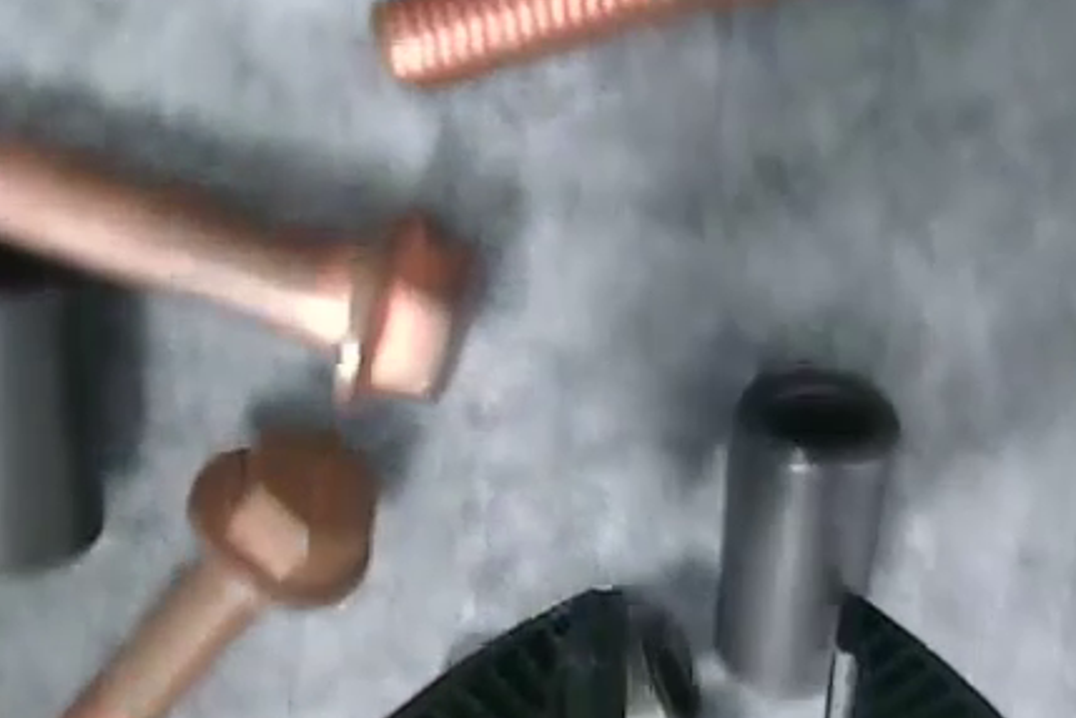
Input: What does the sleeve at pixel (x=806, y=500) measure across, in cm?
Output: 1.8 centimetres.
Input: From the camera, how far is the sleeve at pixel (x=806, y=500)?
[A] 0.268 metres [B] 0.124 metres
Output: [B]
